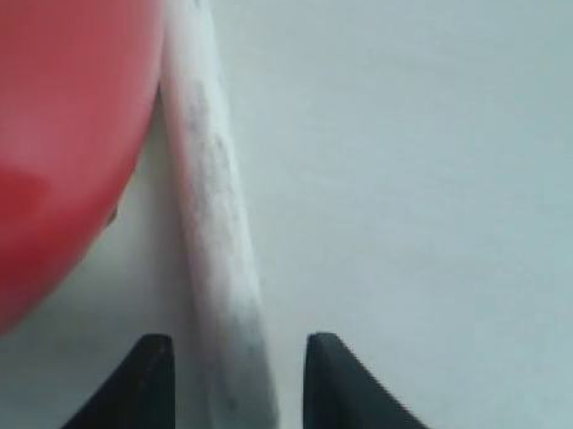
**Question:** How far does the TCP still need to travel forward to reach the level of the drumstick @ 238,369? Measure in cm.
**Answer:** 0.7 cm

